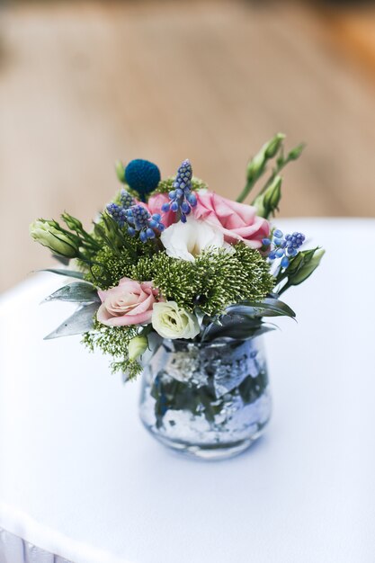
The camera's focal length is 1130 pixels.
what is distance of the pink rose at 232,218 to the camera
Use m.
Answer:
I'd say 0.791 m.
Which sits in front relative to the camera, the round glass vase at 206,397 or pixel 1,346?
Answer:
That's the round glass vase at 206,397.
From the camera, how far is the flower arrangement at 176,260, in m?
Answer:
Estimated at 0.767 m.
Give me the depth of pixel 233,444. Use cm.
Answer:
Somewhere near 86.3 cm.
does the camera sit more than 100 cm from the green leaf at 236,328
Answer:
No.
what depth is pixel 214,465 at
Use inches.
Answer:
Looks like 34.5 in.
